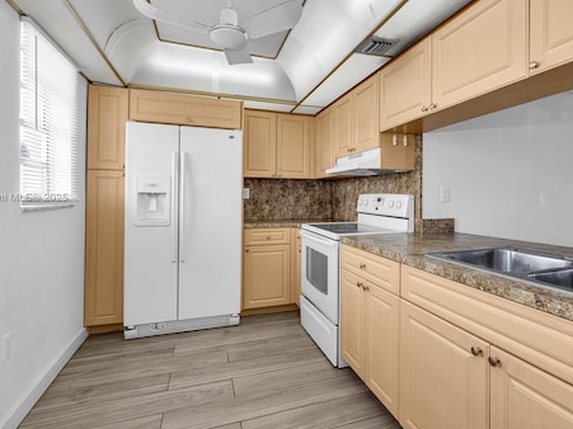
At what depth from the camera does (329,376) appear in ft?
7.43

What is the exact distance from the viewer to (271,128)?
3.69 meters

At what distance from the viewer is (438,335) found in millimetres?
1324

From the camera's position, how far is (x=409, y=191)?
8.12 ft

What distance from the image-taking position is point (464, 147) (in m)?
2.33

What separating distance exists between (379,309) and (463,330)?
0.63 meters

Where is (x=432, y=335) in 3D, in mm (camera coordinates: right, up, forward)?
(632, -516, 1361)

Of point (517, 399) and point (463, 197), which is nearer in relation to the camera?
point (517, 399)

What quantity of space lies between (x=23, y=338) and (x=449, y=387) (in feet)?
7.35

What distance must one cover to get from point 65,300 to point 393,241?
2.44 m

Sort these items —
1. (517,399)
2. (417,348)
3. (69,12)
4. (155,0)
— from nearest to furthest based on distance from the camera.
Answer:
(517,399)
(417,348)
(69,12)
(155,0)

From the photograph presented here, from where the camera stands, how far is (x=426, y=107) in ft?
5.89

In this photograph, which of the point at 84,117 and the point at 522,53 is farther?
the point at 84,117

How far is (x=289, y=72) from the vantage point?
3072 millimetres

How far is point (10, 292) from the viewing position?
1.85 metres

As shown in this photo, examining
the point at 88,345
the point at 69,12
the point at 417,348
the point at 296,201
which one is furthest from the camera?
the point at 296,201

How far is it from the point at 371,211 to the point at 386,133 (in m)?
0.82

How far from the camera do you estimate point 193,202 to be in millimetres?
3053

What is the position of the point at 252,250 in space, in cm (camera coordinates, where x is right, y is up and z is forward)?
(-33, -36, 338)

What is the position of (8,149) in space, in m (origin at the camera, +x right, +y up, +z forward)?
(-1.45, 0.35, 1.80)

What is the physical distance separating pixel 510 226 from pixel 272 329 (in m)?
2.22

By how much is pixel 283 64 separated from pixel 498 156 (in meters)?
2.06
